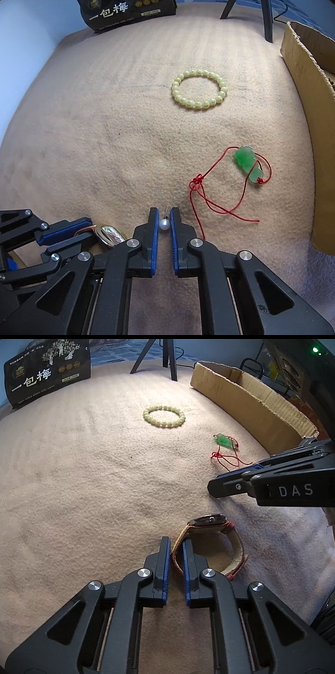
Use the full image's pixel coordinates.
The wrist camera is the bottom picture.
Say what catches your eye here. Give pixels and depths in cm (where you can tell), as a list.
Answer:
- watch (210, 542): 13.1 cm
- black snack bag (45, 373)

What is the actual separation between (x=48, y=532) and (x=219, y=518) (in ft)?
0.499

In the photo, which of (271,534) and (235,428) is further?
(235,428)

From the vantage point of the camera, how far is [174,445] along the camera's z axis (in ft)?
0.581

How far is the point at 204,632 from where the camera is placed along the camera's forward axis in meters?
0.098

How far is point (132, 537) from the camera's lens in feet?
0.413

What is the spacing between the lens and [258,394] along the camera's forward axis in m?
0.275

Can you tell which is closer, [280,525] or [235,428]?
[280,525]

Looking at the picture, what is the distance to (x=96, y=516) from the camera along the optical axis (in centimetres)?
12.9

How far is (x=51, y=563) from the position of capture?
10.4cm

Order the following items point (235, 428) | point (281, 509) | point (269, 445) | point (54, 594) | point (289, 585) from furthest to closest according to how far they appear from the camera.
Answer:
point (235, 428)
point (269, 445)
point (281, 509)
point (289, 585)
point (54, 594)

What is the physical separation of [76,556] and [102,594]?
0.066 m

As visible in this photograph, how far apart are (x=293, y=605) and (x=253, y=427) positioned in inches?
10.08

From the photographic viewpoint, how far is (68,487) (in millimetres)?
136

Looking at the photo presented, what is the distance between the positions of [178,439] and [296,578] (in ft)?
0.730

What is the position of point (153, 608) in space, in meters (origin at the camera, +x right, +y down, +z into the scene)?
(-0.012, 0.079, 0.103)

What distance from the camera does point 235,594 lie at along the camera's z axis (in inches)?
2.53

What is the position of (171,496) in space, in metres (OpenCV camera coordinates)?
(0.004, -0.009, 0.147)
